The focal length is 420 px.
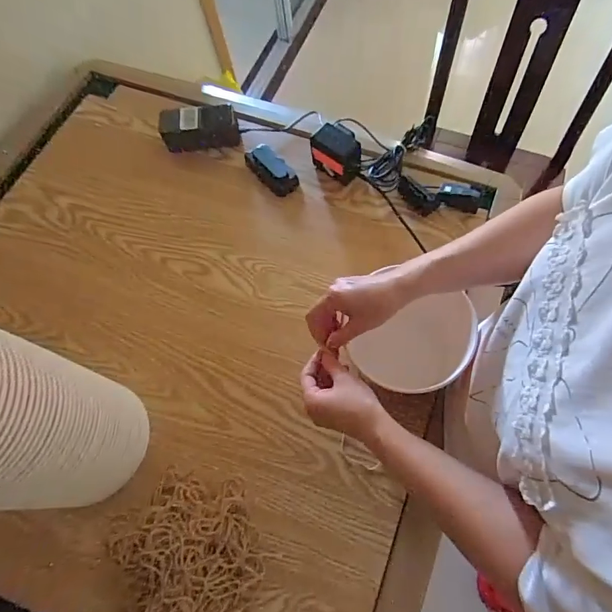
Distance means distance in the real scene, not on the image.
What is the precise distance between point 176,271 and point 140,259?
67mm

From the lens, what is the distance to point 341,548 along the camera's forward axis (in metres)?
0.535

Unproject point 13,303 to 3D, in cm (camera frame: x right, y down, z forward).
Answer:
(-44.0, -0.2, 71.5)

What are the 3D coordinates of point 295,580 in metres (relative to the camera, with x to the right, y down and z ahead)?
(-0.010, 0.339, 0.520)

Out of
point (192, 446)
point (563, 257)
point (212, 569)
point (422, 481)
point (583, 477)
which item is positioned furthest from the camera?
point (192, 446)

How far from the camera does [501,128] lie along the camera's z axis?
3.834 feet

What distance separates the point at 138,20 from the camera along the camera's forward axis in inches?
52.16

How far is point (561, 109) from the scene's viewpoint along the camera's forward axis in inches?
42.61

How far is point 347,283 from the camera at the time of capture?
464mm

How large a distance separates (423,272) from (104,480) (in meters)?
0.454

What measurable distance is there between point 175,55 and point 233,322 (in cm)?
114.8

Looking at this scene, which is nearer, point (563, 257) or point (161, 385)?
point (563, 257)

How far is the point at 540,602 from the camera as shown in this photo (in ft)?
1.001

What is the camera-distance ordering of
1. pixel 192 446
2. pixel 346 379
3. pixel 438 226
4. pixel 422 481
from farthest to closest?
pixel 438 226
pixel 192 446
pixel 346 379
pixel 422 481

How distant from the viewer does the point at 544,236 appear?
409 millimetres

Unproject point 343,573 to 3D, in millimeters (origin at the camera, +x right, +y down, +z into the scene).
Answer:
(50, 336, 521)

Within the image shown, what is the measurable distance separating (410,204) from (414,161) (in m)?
0.093

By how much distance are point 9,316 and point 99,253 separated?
15.7 centimetres

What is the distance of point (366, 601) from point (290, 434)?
0.734ft

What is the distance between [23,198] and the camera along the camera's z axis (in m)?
0.804

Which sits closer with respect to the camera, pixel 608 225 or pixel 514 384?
pixel 608 225

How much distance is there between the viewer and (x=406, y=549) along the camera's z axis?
0.524m

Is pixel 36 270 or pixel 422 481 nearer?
pixel 422 481
